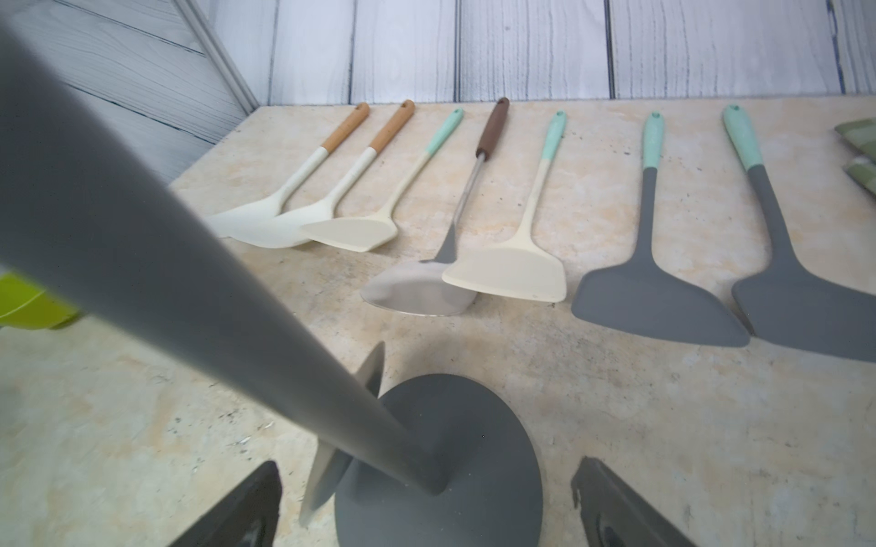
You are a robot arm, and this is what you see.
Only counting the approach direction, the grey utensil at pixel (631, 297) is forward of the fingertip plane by 13.4 centimetres.
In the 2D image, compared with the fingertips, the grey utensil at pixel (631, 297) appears higher.
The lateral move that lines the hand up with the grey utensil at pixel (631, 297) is 14.1 centimetres right.
